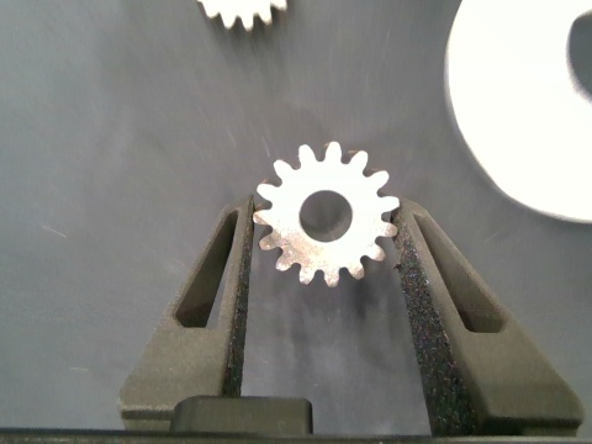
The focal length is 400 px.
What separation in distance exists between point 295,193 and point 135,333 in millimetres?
112

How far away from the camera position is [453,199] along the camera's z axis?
0.178m

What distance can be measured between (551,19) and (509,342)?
155mm

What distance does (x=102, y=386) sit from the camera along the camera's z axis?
0.178 metres

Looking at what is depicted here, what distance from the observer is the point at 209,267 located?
9.4 centimetres

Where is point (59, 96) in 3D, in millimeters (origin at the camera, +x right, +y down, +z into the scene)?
(-100, -53, 167)

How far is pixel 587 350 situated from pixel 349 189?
157 millimetres

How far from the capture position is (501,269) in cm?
18.1

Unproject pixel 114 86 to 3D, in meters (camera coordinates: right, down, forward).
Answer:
(-0.077, -0.057, 0.167)

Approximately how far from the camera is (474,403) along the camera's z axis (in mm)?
67

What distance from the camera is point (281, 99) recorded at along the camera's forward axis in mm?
171

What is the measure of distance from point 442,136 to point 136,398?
15.7 cm

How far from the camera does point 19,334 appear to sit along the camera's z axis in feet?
0.572

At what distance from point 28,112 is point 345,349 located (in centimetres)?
17.2

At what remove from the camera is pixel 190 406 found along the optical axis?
0.062 metres

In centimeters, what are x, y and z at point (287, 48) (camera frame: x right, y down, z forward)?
(-0.3, -7.3, 16.9)

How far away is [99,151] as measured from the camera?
169 millimetres

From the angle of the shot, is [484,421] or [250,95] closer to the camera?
[484,421]

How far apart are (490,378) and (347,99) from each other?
130 mm

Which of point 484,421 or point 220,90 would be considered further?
point 220,90
